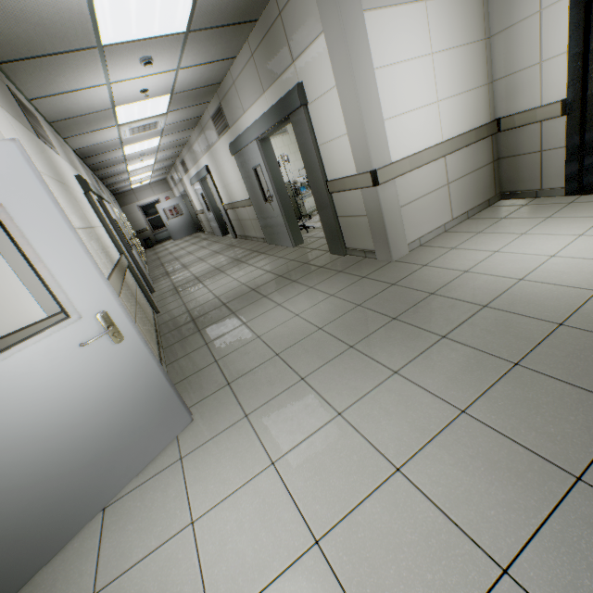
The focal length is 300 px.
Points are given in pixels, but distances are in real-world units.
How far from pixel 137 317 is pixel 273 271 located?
2.40 m

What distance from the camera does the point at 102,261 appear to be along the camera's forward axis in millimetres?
3004

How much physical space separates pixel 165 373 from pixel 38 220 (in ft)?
3.98

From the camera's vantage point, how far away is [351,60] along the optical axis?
118 inches

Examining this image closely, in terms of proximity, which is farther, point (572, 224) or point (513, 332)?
point (572, 224)

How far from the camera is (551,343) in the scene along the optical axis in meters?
1.86

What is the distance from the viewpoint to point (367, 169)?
346 centimetres

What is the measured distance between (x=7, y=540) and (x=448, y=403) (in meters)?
2.42

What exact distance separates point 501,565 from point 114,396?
2.07 m

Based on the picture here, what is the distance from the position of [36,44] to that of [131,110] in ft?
8.84

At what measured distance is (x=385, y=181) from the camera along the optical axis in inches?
137

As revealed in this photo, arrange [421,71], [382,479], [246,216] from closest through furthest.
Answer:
[382,479] < [421,71] < [246,216]

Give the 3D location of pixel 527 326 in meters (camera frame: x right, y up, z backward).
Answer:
(1.60, -0.21, -2.05)

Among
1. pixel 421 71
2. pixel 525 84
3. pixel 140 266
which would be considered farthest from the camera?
pixel 140 266

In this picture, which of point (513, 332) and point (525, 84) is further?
point (525, 84)

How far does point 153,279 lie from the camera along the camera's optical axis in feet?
27.2

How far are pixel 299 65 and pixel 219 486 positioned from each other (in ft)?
14.5

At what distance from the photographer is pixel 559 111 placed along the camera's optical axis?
3.55 m

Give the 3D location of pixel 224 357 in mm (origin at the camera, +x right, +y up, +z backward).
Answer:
(-740, -625, -3055)

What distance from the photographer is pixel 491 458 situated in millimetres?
1383

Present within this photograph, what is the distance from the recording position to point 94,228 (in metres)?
3.68

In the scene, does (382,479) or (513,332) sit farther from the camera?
(513,332)

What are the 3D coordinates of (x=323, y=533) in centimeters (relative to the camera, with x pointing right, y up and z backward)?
(12, -107, -133)
